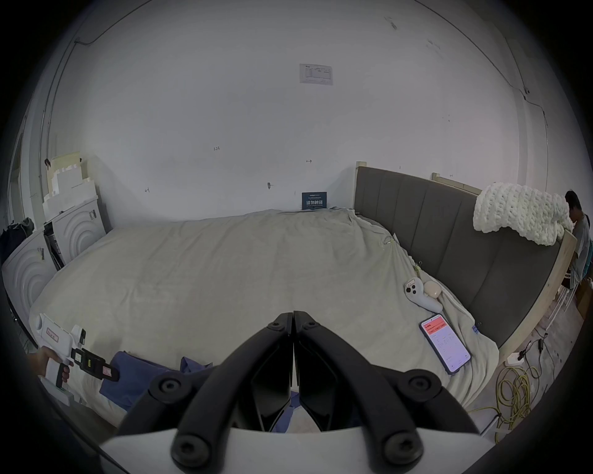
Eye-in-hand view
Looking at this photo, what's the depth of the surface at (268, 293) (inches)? 18.9 inches or so.
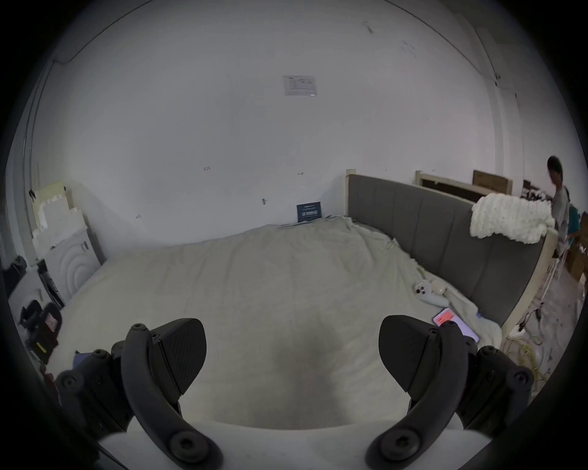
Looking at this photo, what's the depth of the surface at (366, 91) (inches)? 38.6 inches or so.
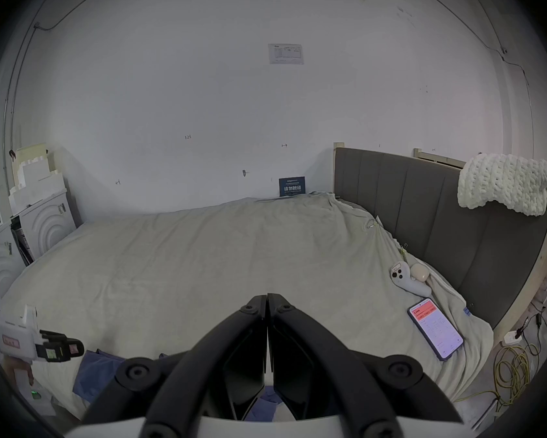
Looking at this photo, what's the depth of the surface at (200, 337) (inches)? 13.1 inches or so.
